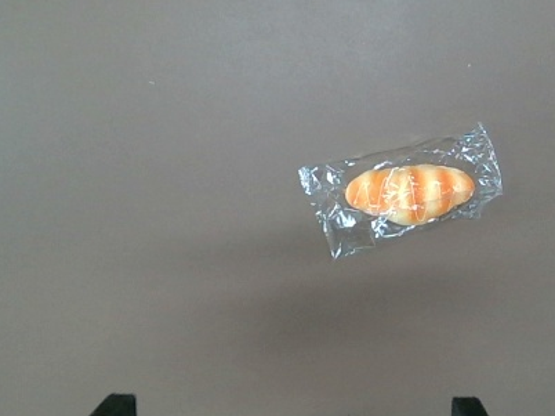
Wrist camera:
Checking: how far is point column 361, row 267 from my camera right now? Roughly is fine. Reply in plain English.
Its depth is about 569 mm.
Check which of point column 492, row 75 and point column 22, row 261 is farther from the camera. Reply in plain English.
Point column 22, row 261 is the more distant one.
What's the distance to point column 105, row 212 from the camera position? Roughly is fine. Reply in plain English.
Around 583 mm.
I'd like the distance from the camera to point column 537, row 36. Roughly is fine. Reply in plain English.
That's 512 mm.
Estimate depth: point column 423, row 256. Roughly is fine. Reply in plain English.
Looks like 562 mm.
From where this photo was taken, how far away is point column 380, row 372? Roughly is fine. Reply in plain English.
The depth is 589 mm.
Q: distance between point column 537, row 36 and point column 423, row 256? Roughly is fine. Reply in plain English.
About 252 mm, straight-line.
